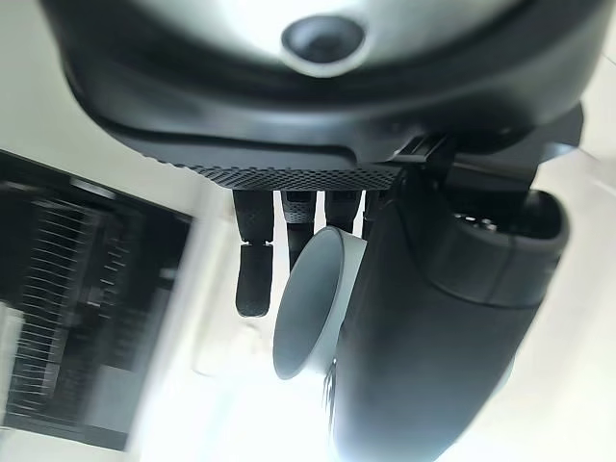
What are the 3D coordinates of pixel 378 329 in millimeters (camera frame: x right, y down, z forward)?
(13, 20, 66)

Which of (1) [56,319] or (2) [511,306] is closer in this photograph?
(2) [511,306]

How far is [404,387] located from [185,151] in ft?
0.235

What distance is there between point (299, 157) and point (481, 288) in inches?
1.73

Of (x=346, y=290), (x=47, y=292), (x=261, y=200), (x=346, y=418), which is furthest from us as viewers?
(x=47, y=292)

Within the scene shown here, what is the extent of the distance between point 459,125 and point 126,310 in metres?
0.721

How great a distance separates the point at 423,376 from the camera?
0.065 m

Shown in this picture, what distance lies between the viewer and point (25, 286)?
56.9 cm

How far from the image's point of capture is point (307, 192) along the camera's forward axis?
0.149 m

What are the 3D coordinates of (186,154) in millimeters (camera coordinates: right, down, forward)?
(-29, -19, 63)

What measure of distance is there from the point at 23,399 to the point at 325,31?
2.951 ft

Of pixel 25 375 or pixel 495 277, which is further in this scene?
pixel 25 375

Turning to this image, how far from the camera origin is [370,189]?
0.122 m

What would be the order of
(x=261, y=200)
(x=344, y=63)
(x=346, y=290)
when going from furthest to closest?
(x=261, y=200) > (x=346, y=290) > (x=344, y=63)

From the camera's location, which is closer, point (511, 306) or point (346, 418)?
point (511, 306)

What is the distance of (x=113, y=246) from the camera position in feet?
1.938

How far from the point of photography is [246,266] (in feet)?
0.511

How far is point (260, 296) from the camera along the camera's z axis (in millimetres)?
155

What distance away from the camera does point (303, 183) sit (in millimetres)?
121

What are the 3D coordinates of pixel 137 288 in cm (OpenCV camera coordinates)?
(-38.1, 9.3, 60.7)

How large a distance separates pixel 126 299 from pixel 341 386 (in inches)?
26.33

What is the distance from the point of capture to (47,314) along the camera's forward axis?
22.95 inches
